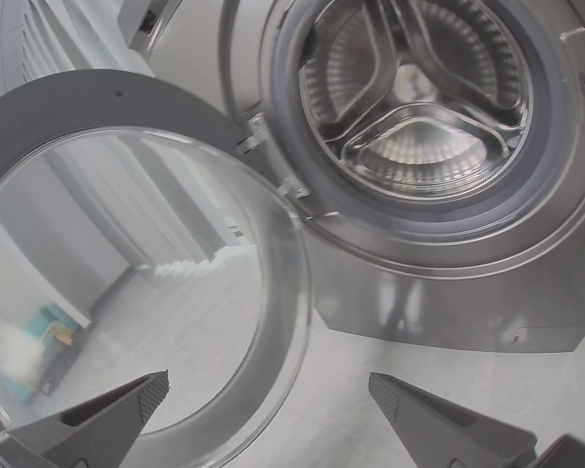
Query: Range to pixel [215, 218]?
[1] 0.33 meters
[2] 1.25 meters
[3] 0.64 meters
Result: 2
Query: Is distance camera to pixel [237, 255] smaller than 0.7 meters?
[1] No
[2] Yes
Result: 1
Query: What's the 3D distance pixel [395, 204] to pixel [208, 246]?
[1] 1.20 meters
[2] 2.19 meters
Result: 1
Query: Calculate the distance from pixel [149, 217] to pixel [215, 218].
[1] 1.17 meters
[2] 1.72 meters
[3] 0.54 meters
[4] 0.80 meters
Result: 3
